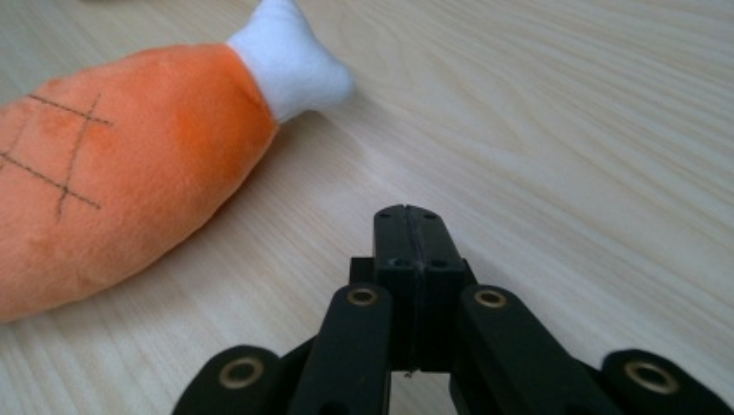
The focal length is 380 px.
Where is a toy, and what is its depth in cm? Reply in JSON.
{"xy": [130, 163], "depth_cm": 11.2}
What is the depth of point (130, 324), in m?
0.135
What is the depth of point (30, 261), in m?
0.109
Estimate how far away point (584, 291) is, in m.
0.129
